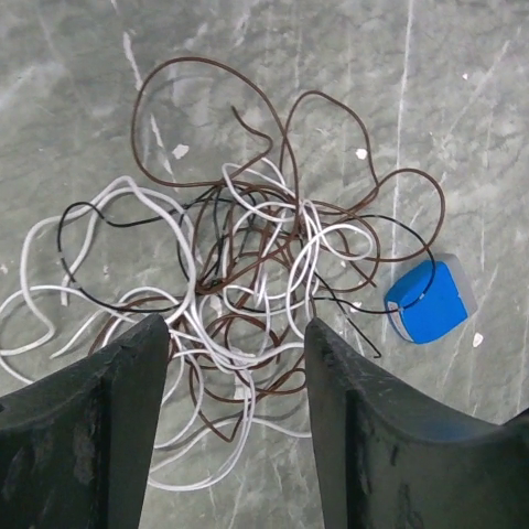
Is the small blue block to the gripper's left or to its right? Answer: Right
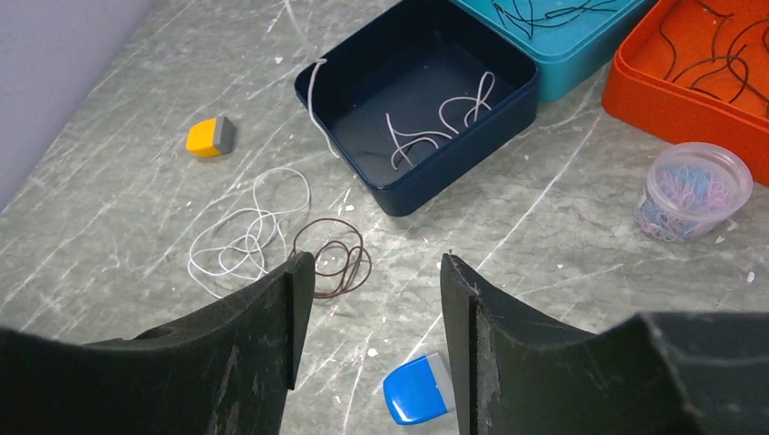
Is the navy box @ (412, 62) to the gripper's left or to its right? Answer: Right
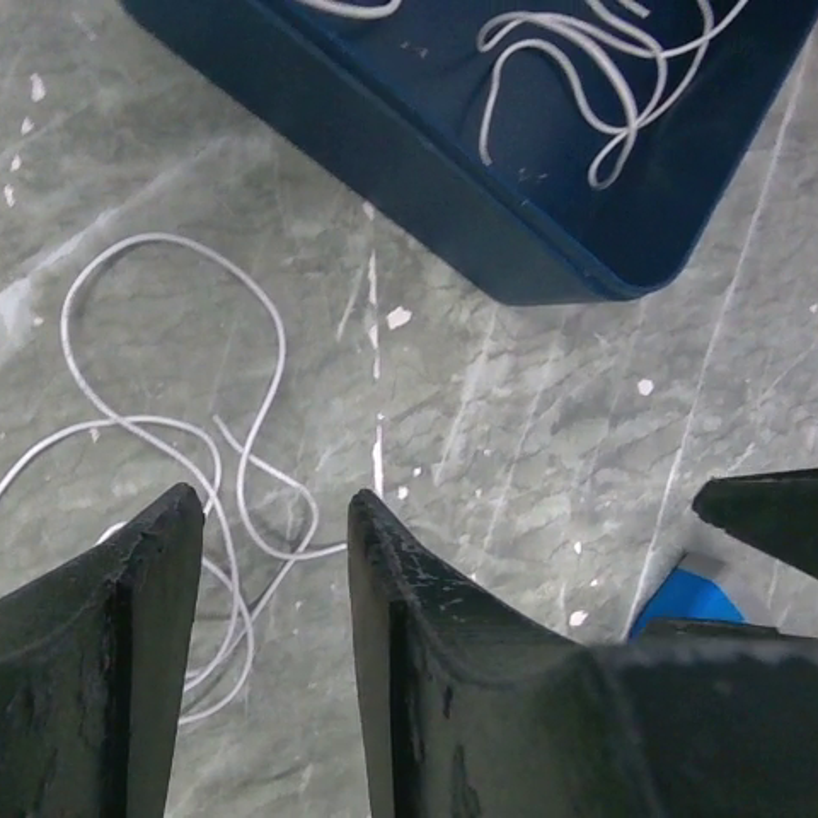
Is the navy tray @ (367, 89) to the gripper's left or to its right? Answer: Right
